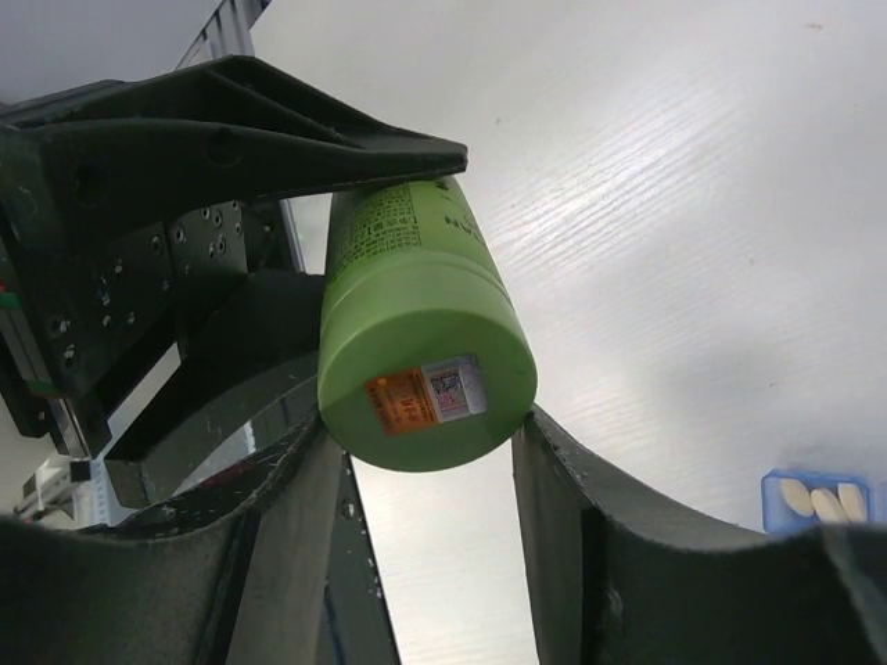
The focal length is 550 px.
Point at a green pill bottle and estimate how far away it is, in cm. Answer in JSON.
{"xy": [426, 374], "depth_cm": 11.6}
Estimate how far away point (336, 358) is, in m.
0.110
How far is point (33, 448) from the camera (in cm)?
12.6
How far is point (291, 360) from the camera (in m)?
0.167
